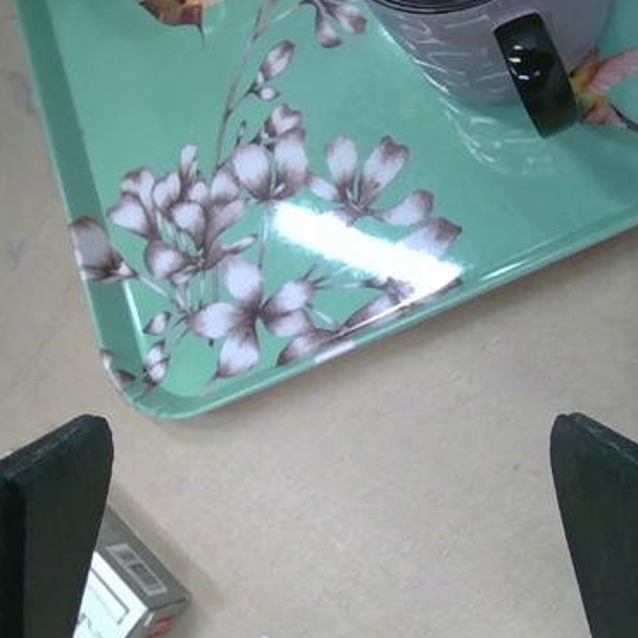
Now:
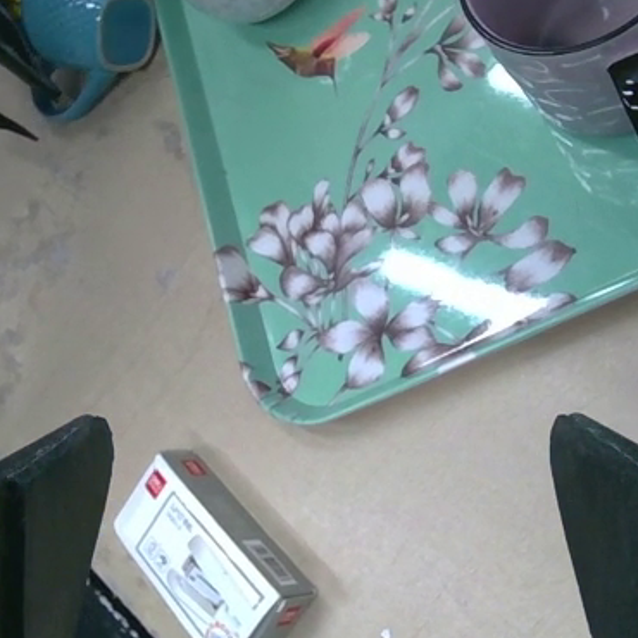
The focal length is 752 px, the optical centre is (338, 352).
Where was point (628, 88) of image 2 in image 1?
[516, 55]
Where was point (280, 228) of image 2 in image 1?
[143, 197]
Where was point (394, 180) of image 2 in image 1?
[267, 146]
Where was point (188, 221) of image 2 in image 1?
[41, 187]
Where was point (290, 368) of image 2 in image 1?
[157, 354]
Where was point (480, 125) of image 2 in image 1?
[360, 87]
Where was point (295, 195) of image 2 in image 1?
[160, 161]
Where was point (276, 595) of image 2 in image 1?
[143, 608]
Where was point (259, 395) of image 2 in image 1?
[122, 386]
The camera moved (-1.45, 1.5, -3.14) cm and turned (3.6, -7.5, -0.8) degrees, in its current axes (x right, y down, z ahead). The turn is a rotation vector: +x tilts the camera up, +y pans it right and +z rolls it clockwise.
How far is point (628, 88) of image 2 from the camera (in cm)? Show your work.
In image 1: (516, 55)
Lens distortion: small
Without the rotation = (516, 55) rotated by (-3.6, 7.5, 0.8) degrees = (622, 101)
Disparity in y = 101 - 88 = 13 px
Pixels from centre = 101 - 352 = -251 px
Depth = (focal length × move down - pixels from centre × move ahead) / disparity = (752 × 1.5 - (-251) × (-3.14)) / 13 = (1128 - 788.14) / 13 = 339.86 / 13 = 26.1 cm
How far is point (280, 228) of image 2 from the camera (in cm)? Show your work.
In image 1: (143, 197)
Lens distortion: small
Without the rotation = (143, 197) rotated by (-3.6, 7.5, 0.8) degrees = (248, 247)
Disparity in x = 248 - 280 = -32 px
Pixels from centre = 248 - 338 = -90 px
Depth = (focal length × move right - pixels from centre × move ahead) / disparity = (752 × (-1.45) - (-90) × (-3.14)) / (-32) = (-1090.4 - 282.6) / (-32) = -1373 / (-32) = 42.9 cm
